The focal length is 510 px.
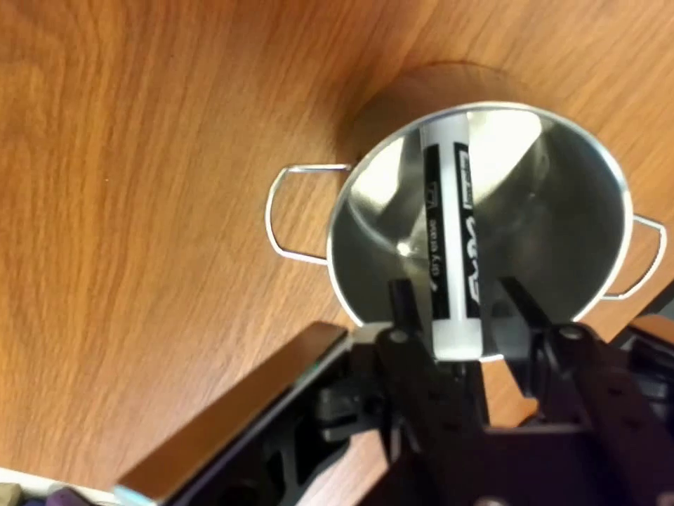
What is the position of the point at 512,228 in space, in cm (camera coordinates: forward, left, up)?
(22.1, -7.7, 1.1)

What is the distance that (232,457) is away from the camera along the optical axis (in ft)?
0.288

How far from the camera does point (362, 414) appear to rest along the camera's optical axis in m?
0.120

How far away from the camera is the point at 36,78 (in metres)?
0.211

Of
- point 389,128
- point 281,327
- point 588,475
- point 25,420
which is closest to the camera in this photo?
point 588,475

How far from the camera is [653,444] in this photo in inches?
3.07

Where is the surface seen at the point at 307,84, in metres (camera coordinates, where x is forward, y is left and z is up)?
(0.208, 0.012, 0.067)

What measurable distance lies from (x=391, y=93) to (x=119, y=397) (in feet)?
0.768

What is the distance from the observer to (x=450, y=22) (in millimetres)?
193

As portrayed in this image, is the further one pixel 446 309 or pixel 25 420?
pixel 25 420

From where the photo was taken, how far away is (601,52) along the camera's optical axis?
0.195 meters

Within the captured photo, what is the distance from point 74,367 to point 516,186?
253 millimetres

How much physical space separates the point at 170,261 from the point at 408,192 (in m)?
0.121

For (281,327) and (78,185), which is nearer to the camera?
(78,185)

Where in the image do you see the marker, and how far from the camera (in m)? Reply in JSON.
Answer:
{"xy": [453, 239], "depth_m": 0.172}

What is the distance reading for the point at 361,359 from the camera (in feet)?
0.410

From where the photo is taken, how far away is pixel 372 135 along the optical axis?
176 millimetres

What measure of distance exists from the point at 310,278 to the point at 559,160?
12.8 cm
